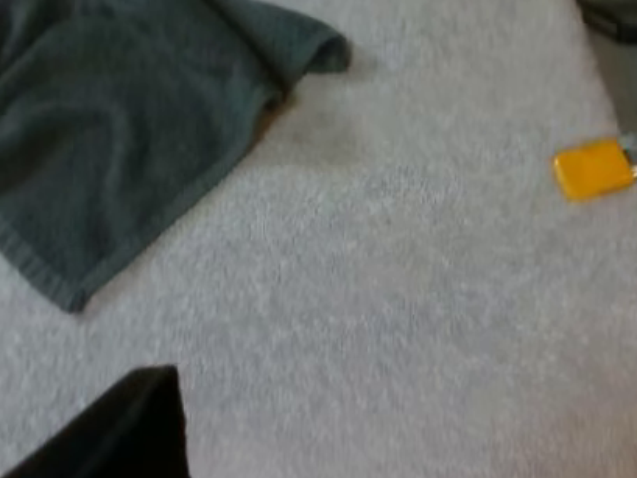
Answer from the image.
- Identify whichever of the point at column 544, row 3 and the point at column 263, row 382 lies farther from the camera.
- the point at column 544, row 3
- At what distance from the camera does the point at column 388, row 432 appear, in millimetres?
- 422 millimetres
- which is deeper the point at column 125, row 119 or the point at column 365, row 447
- the point at column 125, row 119
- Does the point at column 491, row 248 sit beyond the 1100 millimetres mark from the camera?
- no
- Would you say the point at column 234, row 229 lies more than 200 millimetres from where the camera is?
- yes
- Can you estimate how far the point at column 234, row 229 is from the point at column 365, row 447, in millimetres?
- 128 millimetres
